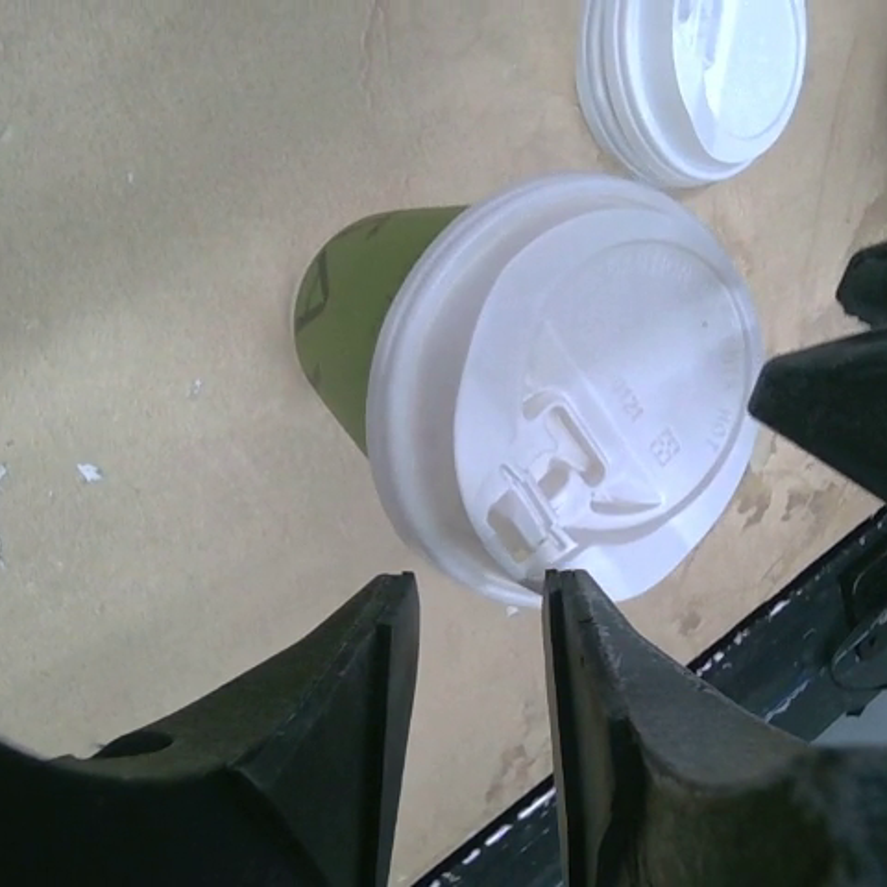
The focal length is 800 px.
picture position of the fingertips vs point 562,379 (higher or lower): lower
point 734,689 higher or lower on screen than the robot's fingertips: lower
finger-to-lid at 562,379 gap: 41 mm
